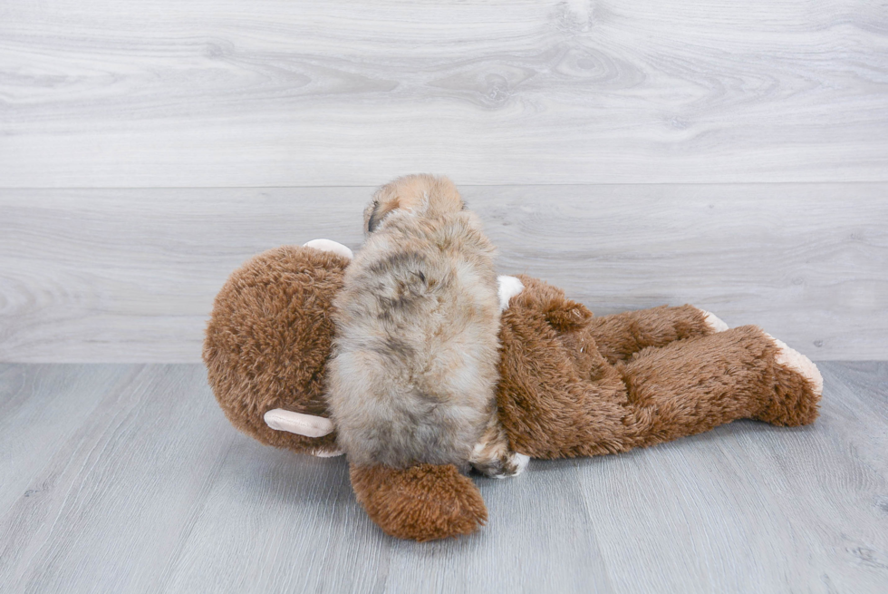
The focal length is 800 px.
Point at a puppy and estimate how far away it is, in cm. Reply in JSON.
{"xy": [419, 335], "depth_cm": 62.1}
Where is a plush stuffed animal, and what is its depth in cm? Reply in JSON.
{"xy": [534, 394], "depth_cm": 69.6}
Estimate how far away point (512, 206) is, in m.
0.85
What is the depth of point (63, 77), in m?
0.82
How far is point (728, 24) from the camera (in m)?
0.80
